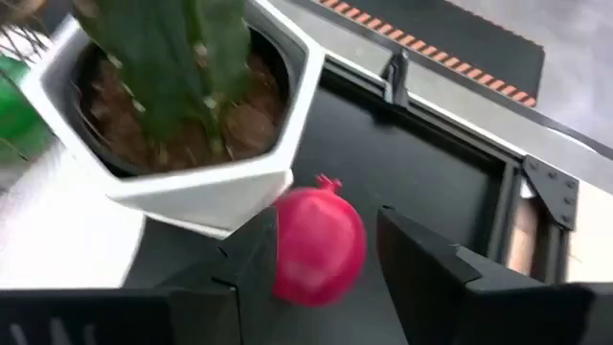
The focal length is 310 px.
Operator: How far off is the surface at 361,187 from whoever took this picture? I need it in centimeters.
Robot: 29.2 centimeters.
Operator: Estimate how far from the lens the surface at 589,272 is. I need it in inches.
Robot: 11.1 inches.
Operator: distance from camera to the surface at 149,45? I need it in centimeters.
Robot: 11.0 centimeters.
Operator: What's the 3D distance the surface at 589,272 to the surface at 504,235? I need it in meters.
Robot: 0.087 meters.
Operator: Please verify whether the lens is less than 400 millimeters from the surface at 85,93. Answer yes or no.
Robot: Yes.
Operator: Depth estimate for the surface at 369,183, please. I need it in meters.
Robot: 0.295 meters.
